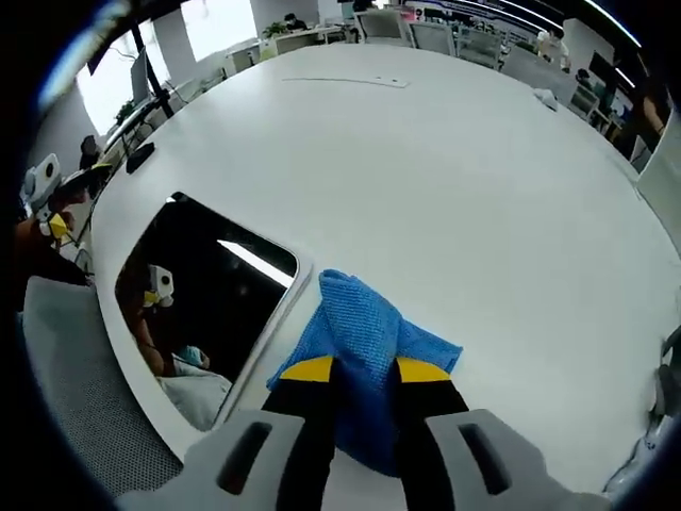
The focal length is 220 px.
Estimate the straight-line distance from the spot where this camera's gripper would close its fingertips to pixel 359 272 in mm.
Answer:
51

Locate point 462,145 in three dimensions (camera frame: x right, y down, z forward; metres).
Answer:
(0.132, -0.135, 0.220)

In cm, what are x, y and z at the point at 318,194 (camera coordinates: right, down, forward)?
(-2.9, -5.6, 18.8)

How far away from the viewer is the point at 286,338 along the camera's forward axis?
0.424 ft

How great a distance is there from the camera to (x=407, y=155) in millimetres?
210

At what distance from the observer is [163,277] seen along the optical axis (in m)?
0.152

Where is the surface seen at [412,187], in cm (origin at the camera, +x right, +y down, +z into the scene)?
(5.3, -6.2, 18.6)

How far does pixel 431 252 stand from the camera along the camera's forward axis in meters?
0.153

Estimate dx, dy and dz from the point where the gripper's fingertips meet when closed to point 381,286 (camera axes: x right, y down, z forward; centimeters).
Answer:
(0.8, -3.7, 1.5)

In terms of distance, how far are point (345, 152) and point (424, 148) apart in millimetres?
86

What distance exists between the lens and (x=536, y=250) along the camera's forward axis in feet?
0.485

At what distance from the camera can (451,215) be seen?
0.169 metres

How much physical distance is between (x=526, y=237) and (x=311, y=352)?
0.195m

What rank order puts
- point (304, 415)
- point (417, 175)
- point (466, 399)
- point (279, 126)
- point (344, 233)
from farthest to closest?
point (279, 126), point (417, 175), point (344, 233), point (466, 399), point (304, 415)

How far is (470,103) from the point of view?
292 millimetres

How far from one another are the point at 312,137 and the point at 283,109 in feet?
0.443

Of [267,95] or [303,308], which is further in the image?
[267,95]

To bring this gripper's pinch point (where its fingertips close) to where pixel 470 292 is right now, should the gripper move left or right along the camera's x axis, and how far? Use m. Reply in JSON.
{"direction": "right", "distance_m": 0.070}

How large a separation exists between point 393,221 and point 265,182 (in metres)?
0.132

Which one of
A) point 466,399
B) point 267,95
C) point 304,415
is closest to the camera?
point 304,415

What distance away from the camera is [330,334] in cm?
11.2

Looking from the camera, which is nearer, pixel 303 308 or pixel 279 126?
pixel 303 308

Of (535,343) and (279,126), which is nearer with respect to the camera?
(535,343)

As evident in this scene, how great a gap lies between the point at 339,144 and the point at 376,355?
0.707 feet

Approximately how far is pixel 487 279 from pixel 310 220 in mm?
143

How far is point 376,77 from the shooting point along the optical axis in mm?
360

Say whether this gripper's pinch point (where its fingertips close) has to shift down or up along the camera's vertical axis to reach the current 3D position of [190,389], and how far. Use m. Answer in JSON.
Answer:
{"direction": "down", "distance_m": 0.038}
